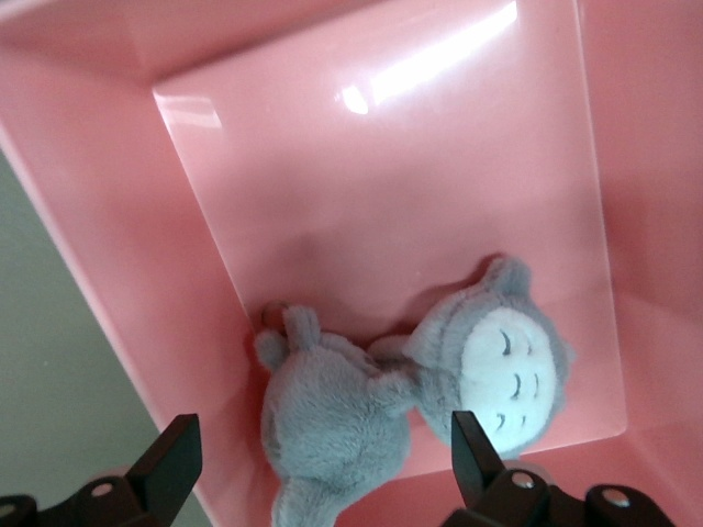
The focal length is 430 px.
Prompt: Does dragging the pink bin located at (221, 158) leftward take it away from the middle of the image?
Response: yes

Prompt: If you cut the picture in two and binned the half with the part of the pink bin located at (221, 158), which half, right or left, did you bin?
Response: left

